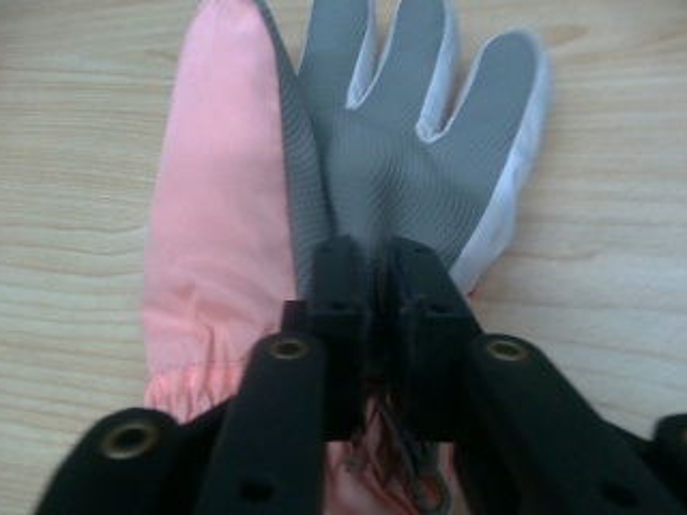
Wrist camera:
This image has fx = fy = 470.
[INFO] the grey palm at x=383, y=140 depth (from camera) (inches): 4.9
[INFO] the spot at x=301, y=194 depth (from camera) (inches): 4.5
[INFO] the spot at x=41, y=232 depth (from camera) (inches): 7.2
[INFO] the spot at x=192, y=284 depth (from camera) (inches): 5.0
